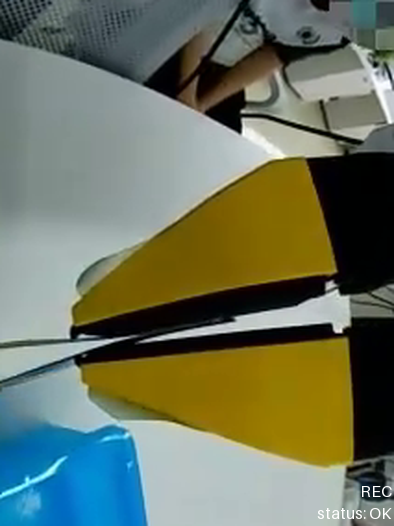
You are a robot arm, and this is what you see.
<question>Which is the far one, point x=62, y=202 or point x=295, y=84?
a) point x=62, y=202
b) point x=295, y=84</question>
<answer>b) point x=295, y=84</answer>
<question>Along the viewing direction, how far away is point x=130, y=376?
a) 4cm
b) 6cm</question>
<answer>b) 6cm</answer>
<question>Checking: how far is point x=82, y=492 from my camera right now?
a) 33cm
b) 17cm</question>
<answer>b) 17cm</answer>
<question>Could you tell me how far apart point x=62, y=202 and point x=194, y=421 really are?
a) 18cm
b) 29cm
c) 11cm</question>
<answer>a) 18cm</answer>
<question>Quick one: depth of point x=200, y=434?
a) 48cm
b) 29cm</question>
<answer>b) 29cm</answer>
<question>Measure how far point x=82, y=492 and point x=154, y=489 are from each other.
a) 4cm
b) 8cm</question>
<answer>b) 8cm</answer>
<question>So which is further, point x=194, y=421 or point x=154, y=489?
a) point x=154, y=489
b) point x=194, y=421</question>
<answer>a) point x=154, y=489</answer>
